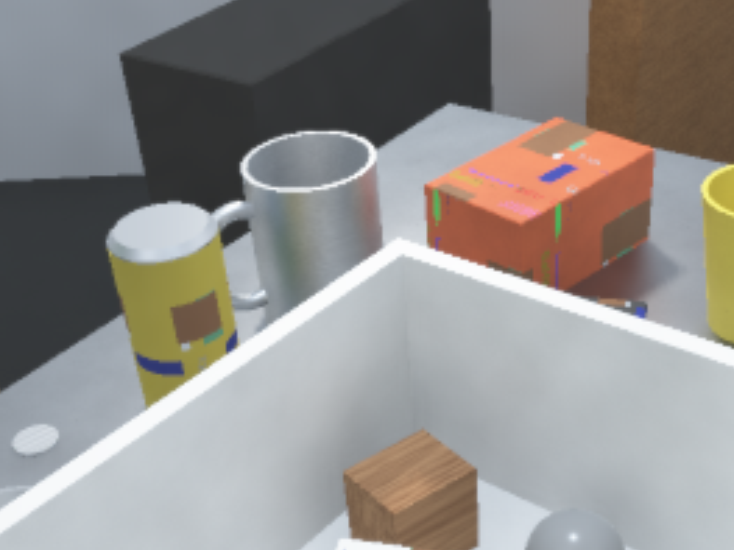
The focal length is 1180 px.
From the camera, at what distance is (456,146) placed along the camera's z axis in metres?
0.92

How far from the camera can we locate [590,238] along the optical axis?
0.73 metres

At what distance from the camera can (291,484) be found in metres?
0.53

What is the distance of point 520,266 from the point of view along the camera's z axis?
0.69 metres

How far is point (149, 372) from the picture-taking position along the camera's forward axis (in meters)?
0.58

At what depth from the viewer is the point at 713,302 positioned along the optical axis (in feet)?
2.20

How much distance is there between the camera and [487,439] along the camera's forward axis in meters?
0.57

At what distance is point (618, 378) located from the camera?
19.44 inches

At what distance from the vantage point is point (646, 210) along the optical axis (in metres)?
0.76
